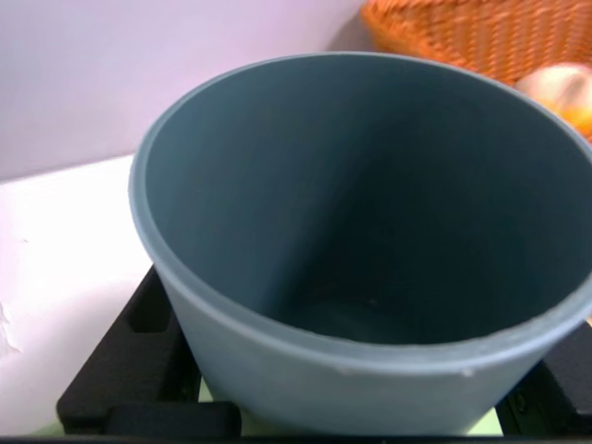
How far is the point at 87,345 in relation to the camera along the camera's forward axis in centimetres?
19.1

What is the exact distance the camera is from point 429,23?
317 mm

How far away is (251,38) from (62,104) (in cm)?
12.4

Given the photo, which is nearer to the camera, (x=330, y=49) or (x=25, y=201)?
(x=25, y=201)

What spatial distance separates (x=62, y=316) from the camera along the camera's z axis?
202 mm

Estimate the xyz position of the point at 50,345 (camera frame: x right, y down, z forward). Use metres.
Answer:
(-0.118, 0.059, 0.190)

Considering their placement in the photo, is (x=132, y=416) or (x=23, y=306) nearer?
(x=132, y=416)

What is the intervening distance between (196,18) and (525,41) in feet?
0.991

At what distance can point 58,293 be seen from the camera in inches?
8.31

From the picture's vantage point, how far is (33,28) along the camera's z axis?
0.206m

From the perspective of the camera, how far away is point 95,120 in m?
0.250

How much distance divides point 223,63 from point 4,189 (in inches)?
6.36

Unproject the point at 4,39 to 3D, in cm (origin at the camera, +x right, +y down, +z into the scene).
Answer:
(-14.9, -9.3, 20.3)

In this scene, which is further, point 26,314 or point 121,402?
point 26,314

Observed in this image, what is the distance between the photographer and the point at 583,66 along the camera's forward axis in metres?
0.379

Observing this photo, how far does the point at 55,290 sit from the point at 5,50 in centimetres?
12.8

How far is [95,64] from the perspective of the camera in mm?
230
